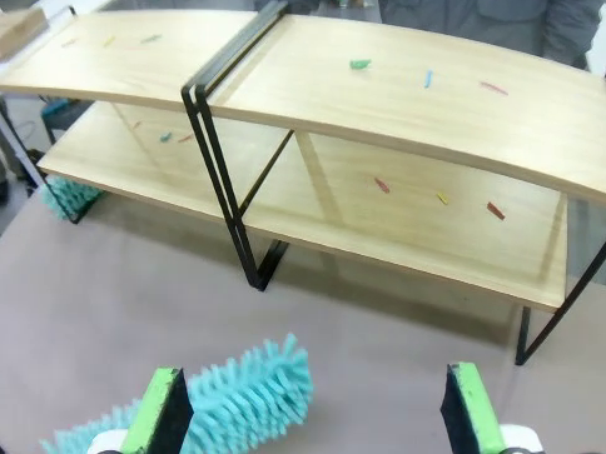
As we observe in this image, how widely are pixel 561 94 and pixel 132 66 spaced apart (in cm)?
46.7

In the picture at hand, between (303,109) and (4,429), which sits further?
(4,429)

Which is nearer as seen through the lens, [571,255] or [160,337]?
[160,337]

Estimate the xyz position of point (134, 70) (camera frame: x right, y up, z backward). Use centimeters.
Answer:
(-19.3, 18.2, -47.8)

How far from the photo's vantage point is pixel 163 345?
24.93 inches

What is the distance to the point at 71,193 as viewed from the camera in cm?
79.9

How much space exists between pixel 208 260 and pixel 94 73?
1.145ft

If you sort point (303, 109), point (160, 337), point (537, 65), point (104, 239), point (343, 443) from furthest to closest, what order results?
point (104, 239) → point (160, 337) → point (343, 443) → point (537, 65) → point (303, 109)

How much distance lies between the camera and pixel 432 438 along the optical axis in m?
0.51

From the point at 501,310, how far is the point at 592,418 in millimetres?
211

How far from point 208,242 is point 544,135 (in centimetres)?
54.8

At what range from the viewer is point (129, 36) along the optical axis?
539 millimetres

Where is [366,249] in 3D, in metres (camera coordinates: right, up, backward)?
(0.072, -0.025, -0.509)

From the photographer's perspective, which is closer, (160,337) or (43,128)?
(160,337)

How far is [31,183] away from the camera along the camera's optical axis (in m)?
1.91

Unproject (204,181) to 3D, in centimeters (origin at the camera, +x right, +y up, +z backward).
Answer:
(-13.4, 6.2, -60.7)

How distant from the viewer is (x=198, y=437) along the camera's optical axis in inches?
15.41

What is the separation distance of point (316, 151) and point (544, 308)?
35.9 centimetres

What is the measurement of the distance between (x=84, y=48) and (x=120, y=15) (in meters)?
0.09

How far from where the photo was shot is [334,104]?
15.42 inches

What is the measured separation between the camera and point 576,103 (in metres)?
0.38

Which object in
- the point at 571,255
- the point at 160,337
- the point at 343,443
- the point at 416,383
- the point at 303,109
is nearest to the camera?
the point at 303,109

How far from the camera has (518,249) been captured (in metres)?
0.49
